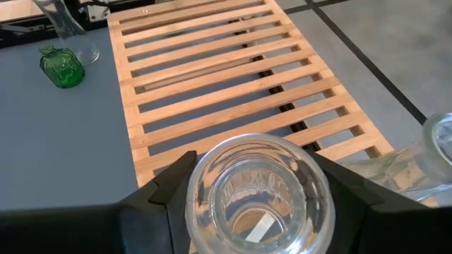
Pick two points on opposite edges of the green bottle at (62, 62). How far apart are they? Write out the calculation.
Actual size ~ 6.5 cm
Opposite edges: (47, 75), (73, 54)
Size in the image = sqrt((73 - 47)**2 + (75 - 54)**2) = 33 px
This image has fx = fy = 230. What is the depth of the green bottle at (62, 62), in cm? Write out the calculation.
Depth = focal length * actual size / size in the image = 230 * 6.5 / 33 = 45.3 cm
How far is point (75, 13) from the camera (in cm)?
52.4
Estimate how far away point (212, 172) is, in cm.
9.6
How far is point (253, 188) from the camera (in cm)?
10.0
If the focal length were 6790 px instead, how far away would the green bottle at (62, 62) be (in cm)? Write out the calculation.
Depth = focal length * actual size / size in the image = 6790 * 6.5 / 33 = 1337.4 cm
